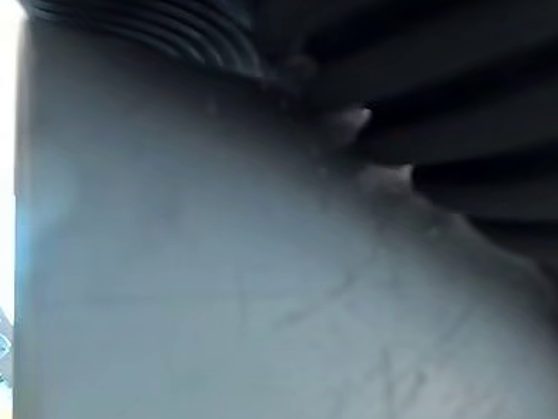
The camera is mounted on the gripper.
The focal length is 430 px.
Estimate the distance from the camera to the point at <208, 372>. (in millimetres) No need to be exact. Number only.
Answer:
68
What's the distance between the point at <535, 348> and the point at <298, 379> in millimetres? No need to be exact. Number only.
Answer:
45
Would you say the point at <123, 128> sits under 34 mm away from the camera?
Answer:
No.
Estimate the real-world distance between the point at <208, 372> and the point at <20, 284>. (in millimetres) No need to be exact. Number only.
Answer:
31
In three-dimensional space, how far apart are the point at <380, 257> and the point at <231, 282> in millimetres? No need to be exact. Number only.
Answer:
27
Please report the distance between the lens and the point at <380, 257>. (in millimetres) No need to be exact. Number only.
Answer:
77
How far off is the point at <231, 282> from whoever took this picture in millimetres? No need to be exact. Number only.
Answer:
70
